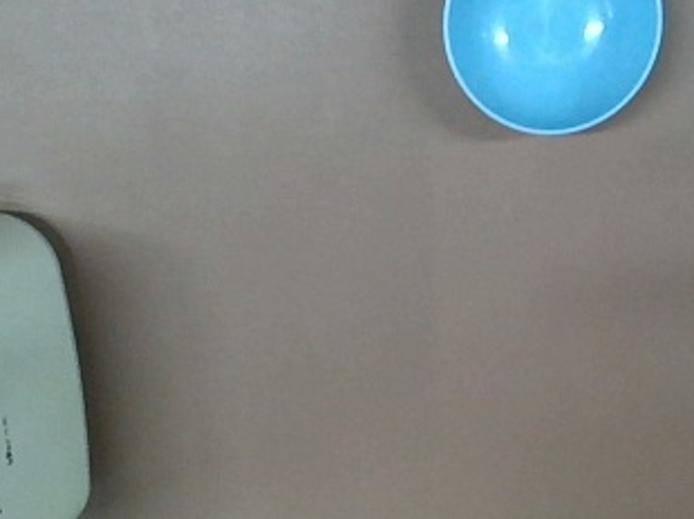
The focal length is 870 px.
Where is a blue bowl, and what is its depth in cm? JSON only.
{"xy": [551, 5], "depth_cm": 58.0}
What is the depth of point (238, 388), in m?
0.654
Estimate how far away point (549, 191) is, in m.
0.613
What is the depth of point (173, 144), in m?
0.611
